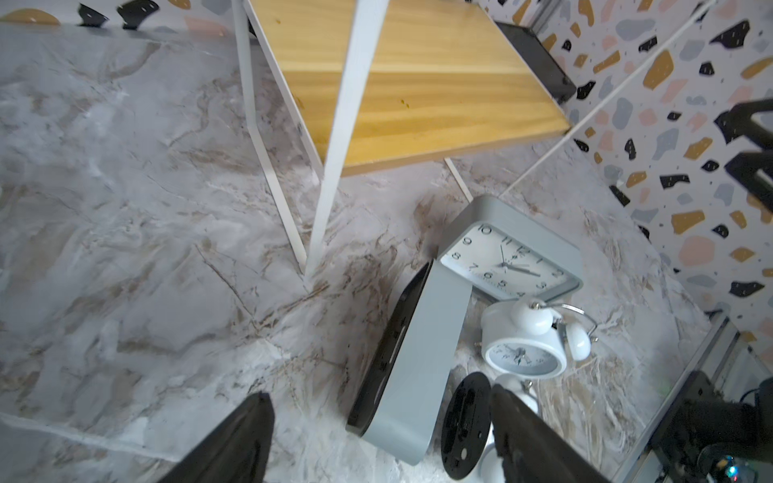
Input: How far are the fingers' ends from the clock at (x=513, y=259)? Use centimetres. Roughly is fine. Tell me briefly.
Output: Straight-line range from the fingertips to the clock at (x=513, y=259): 26cm.
